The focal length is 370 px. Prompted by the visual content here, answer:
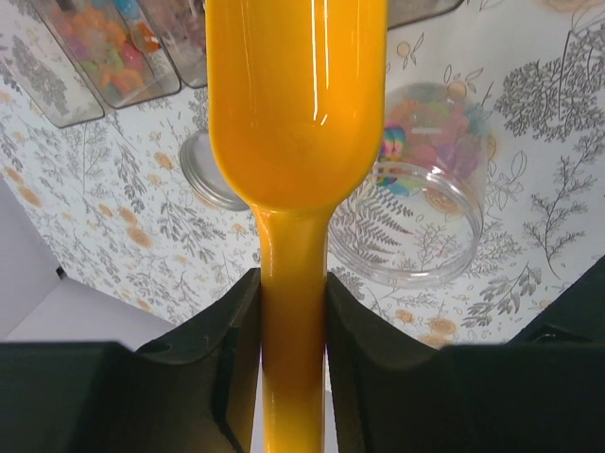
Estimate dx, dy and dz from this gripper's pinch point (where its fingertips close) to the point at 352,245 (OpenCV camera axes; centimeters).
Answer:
(5.7, -0.3, 21.1)

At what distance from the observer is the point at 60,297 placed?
757 mm

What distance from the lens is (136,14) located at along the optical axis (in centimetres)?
27.2

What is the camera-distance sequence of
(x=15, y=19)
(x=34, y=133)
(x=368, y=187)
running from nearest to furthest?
(x=368, y=187) < (x=15, y=19) < (x=34, y=133)

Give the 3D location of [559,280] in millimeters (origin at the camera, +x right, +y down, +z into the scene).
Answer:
(212, 41, 295)

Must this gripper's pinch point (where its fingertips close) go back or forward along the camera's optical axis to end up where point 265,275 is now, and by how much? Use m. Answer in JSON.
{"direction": "back", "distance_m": 0.026}

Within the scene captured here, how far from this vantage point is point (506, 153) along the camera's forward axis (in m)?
0.24

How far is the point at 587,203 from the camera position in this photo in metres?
0.24

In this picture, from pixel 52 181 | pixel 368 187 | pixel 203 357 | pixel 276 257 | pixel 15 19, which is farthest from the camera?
pixel 52 181

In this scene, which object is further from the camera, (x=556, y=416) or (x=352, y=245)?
(x=352, y=245)

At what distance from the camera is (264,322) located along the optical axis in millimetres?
124

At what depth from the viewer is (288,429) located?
125 millimetres

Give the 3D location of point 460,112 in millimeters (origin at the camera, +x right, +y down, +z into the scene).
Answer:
(105, -74, 233)

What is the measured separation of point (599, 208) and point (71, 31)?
16.76 inches

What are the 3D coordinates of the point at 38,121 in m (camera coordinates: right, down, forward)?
(-0.293, -0.124, 0.418)

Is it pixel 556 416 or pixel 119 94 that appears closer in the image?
pixel 556 416

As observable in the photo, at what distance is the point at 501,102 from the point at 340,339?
21.0 centimetres

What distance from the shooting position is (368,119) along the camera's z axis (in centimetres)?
11.5

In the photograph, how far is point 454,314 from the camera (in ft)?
1.22

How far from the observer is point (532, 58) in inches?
7.94

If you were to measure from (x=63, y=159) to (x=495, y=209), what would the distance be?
0.47 meters

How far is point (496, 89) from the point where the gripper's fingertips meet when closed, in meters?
0.17

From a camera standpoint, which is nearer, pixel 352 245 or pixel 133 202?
pixel 352 245

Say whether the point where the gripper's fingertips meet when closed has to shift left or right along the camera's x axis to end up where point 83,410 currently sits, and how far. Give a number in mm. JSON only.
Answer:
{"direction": "left", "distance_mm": 16}

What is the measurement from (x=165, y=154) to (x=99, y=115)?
0.253ft

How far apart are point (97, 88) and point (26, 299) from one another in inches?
22.12

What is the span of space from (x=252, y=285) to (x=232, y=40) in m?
0.08
